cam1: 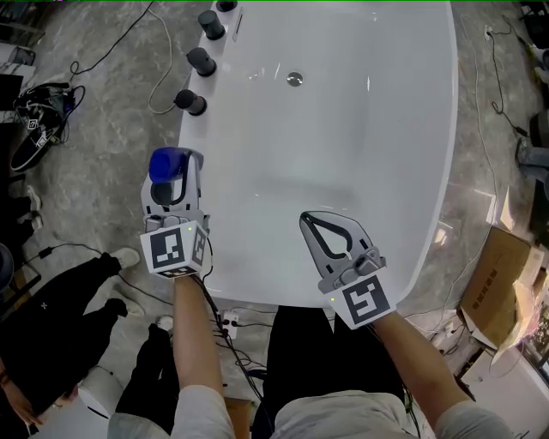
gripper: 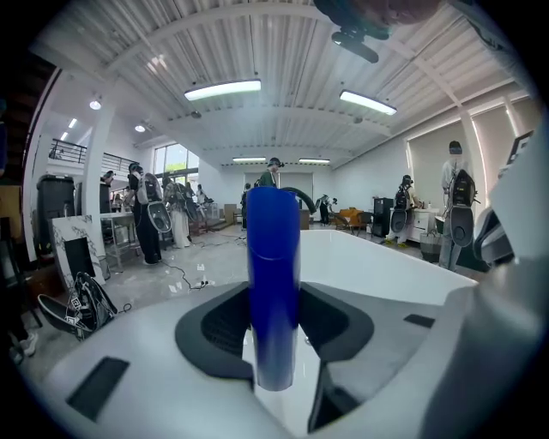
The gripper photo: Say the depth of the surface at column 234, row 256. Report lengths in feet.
~7.1 feet

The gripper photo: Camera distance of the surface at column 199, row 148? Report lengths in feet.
~12.4 feet

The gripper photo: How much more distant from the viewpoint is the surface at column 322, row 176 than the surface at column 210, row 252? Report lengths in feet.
~9.2 feet

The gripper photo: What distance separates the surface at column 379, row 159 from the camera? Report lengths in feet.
~10.5 feet

